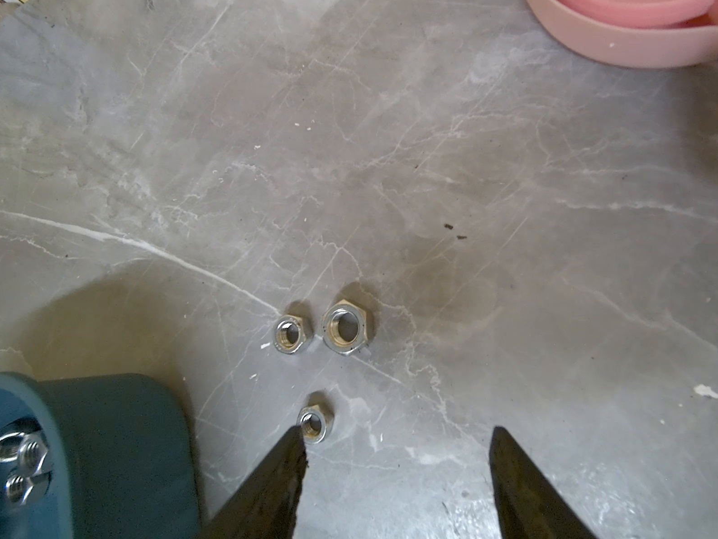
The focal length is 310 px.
Operator: Q: in the tool frame, how should the end effector translate to align with the small nut at (34,454)? Measure in meters. Roughly is fine.
Robot: 0.22 to the left, 0.09 down
Operator: Still short of the small nut at (34,454) after the jaws advance 0.045 metres straight ahead? Reply YES or NO.
Robot: YES
